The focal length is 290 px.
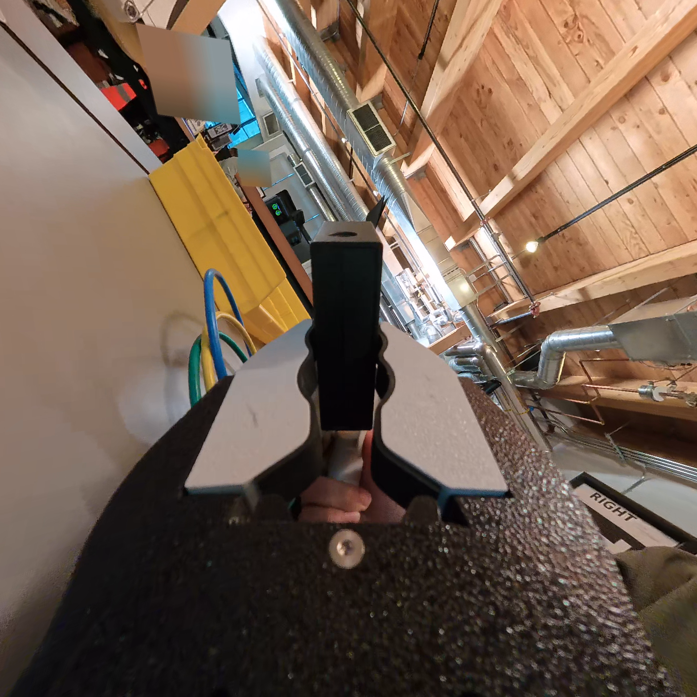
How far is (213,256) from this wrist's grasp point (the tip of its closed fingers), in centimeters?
34.6

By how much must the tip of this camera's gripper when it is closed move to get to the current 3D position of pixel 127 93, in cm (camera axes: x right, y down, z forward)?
(-190.4, -218.7, 237.4)

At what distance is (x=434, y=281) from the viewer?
4.046 m

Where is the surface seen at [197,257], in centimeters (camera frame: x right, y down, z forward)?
(-21.3, -12.8, 41.2)

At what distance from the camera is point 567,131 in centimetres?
207.1

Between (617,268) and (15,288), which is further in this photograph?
(617,268)

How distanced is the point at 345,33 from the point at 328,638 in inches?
247.43

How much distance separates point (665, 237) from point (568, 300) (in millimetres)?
769

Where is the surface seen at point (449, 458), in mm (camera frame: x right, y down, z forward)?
(24, 26, 68)

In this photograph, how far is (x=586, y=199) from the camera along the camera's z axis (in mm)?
2563

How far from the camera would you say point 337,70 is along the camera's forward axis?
12.455 ft

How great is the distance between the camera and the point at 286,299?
59.9cm

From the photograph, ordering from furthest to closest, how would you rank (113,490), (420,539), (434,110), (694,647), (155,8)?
(434,110)
(155,8)
(694,647)
(113,490)
(420,539)

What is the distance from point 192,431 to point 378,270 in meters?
0.073

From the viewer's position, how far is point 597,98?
1832mm

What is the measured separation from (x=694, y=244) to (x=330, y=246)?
10.090ft

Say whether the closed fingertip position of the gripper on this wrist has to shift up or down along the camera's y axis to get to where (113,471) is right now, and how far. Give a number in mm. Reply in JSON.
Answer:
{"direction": "down", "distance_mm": 59}

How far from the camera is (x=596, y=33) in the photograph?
1.948 meters

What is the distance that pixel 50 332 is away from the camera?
0.124 m

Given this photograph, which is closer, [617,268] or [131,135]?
[131,135]

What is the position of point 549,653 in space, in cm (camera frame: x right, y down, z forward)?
(2.7, 4.0, 3.9)

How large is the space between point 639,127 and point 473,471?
317.0 centimetres

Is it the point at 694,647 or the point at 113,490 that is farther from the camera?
the point at 694,647

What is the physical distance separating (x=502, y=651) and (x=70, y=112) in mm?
483

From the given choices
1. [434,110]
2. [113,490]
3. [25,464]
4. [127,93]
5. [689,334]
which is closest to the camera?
[25,464]

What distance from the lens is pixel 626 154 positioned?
214.9 centimetres

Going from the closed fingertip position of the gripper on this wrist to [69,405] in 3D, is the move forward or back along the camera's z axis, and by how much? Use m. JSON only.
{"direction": "back", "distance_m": 0.029}
